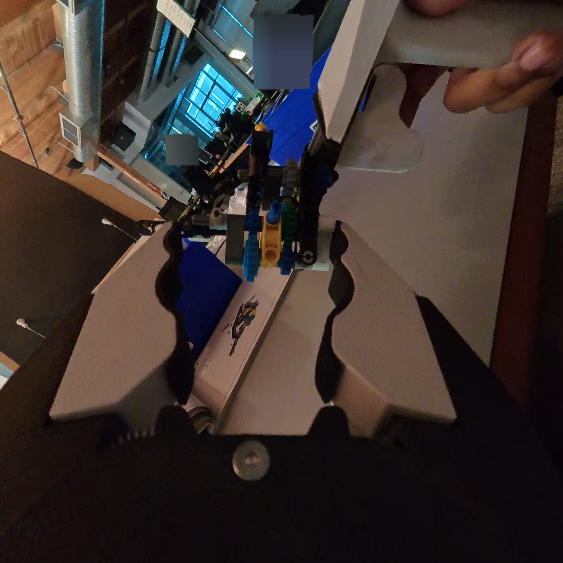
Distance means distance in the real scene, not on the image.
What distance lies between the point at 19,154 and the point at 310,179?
6.34 meters

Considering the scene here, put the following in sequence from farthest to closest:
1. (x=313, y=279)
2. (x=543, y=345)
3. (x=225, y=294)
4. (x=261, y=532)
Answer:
1. (x=225, y=294)
2. (x=313, y=279)
3. (x=543, y=345)
4. (x=261, y=532)

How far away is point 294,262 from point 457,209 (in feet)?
0.41

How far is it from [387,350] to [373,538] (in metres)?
0.04

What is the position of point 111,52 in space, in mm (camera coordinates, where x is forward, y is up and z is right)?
(4333, 3660, -2702)

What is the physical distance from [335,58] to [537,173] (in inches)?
5.91

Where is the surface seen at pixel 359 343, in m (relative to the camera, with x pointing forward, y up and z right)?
(0.079, -0.014, 0.018)

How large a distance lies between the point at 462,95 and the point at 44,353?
8.20 inches

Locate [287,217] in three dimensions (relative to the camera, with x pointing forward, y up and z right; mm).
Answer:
(134, 29, 2)

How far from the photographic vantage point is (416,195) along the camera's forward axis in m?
0.24

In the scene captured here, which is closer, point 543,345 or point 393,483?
point 393,483

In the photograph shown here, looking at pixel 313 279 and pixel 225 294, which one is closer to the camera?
pixel 313 279

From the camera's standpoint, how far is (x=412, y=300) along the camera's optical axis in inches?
3.62

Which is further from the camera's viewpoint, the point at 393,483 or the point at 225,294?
the point at 225,294

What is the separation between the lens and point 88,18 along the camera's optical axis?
8.913 feet

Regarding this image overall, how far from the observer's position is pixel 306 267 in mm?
139

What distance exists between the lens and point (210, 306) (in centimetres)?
41.3

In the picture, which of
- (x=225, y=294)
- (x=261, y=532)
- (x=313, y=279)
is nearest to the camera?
(x=261, y=532)

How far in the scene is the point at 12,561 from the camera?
41mm

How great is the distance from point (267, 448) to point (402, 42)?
0.430 ft

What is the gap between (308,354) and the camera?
0.23 metres

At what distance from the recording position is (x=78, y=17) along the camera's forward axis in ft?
8.49

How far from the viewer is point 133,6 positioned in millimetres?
4058
